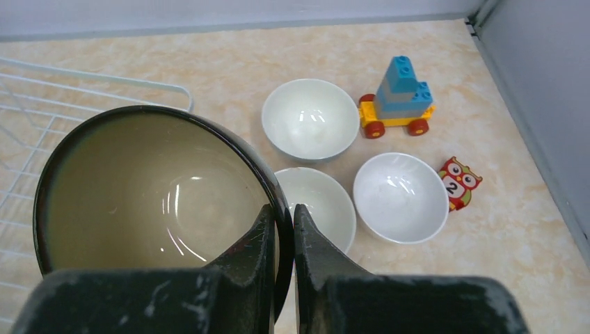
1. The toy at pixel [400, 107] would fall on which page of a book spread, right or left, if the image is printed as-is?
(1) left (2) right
2
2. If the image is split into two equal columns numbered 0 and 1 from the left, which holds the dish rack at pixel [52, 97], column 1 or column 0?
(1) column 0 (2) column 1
1
